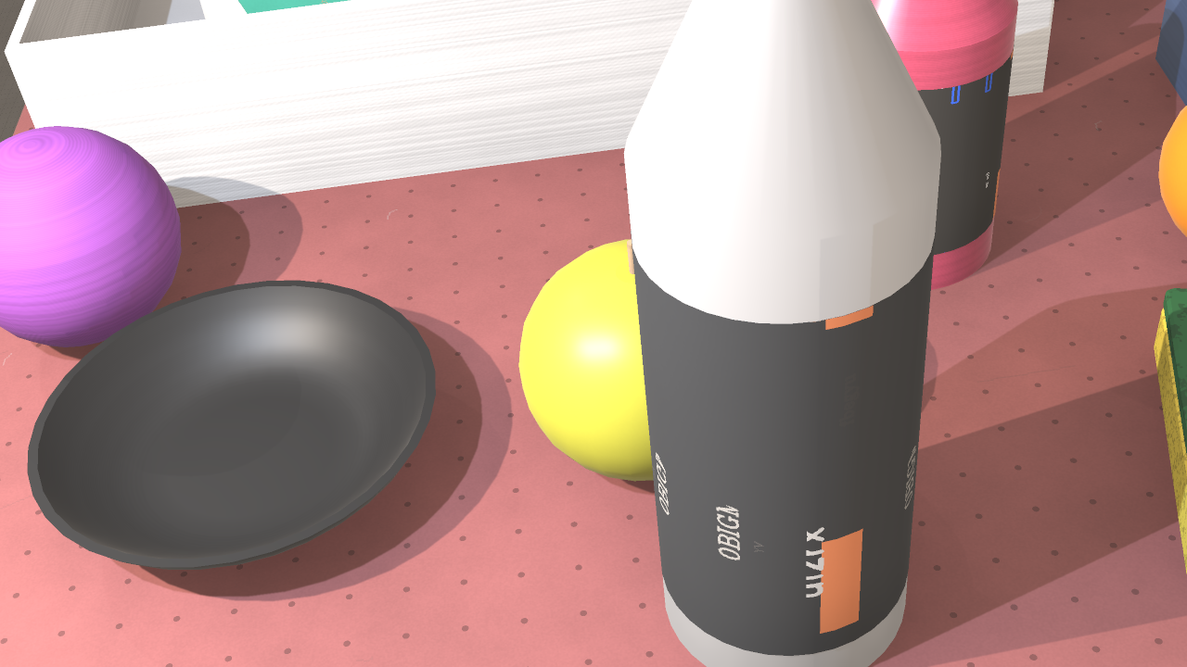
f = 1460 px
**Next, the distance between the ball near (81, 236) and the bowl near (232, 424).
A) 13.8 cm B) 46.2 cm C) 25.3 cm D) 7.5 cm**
D) 7.5 cm

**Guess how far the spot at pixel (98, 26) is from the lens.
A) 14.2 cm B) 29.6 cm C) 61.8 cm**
C) 61.8 cm

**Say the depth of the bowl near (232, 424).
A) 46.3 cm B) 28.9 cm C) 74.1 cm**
A) 46.3 cm

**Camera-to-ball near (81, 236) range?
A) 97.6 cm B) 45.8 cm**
B) 45.8 cm

